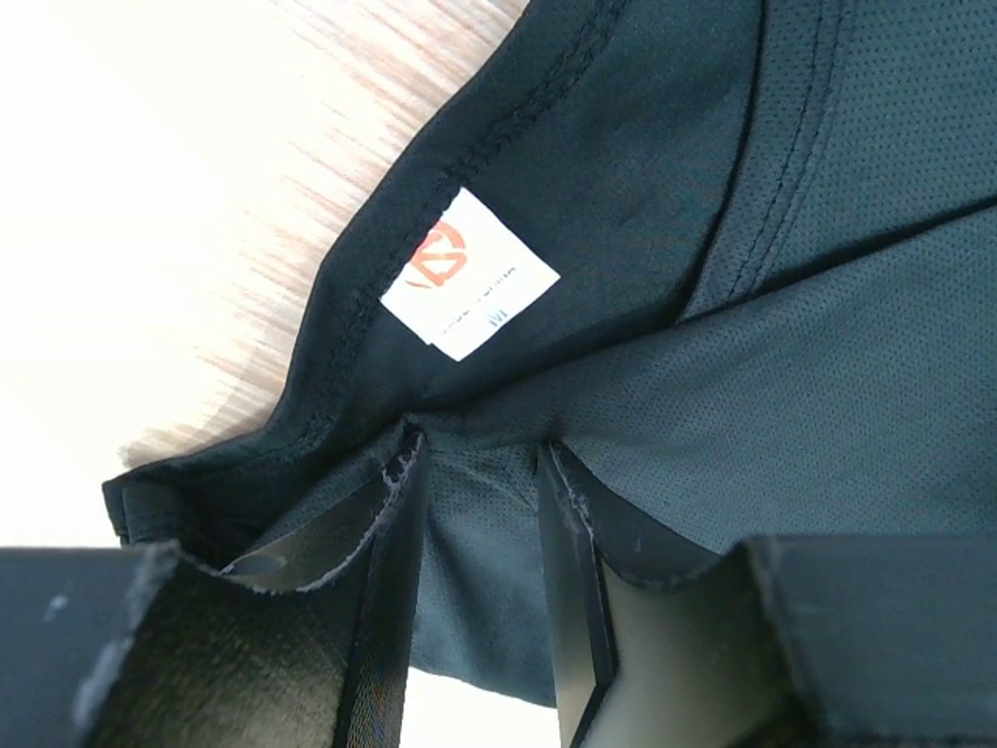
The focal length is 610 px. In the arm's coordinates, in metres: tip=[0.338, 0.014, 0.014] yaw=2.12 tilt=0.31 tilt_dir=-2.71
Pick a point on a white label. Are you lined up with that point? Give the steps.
White label: pixel (472, 276)
Spot straight below the gripper: (486, 452)
Offset right in the picture ≈ -0.002 m
Offset up in the picture ≈ 0.046 m
Picture right, in the arm's axes = (cos(yaw), sin(yaw)) = (cos(2.12), sin(2.12)) = (-0.522, 0.853)
Picture up, in the arm's axes = (-sin(yaw), cos(yaw)) = (-0.853, -0.522)
Move = offset right · picture right + offset up · picture up = -0.002 · (-0.522, 0.853) + 0.046 · (-0.853, -0.522) = (-0.038, -0.026) m
Goal = tip + move = (0.338, 0.014) + (-0.038, -0.026) = (0.300, -0.012) m
Length of the move = √((-0.038)² + (-0.026)²) = 0.046 m
Lined up (within 0.02 m)? 0.046 ≥ 0.02, so no
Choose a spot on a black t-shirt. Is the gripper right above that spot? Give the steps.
Black t-shirt: pixel (753, 183)
Spot straight below the gripper: (486, 452)
Offset right in the picture ≈ 0.050 m
Offset up in the picture ≈ 0.066 m
Picture right, in the arm's axes = (cos(yaw), sin(yaw)) = (cos(2.12), sin(2.12)) = (-0.522, 0.853)
Picture up, in the arm's axes = (-sin(yaw), cos(yaw)) = (-0.853, -0.522)
Move = offset right · picture right + offset up · picture up = 0.050 · (-0.522, 0.853) + 0.066 · (-0.853, -0.522) = (-0.082, 0.008) m
Goal = tip + move = (0.338, 0.014) + (-0.082, 0.008) = (0.256, 0.022) m
Length of the move = √((-0.082)² + 0.008²) = 0.082 m
Lined up (within 0.02 m)? 0.082 ≥ 0.02, so no
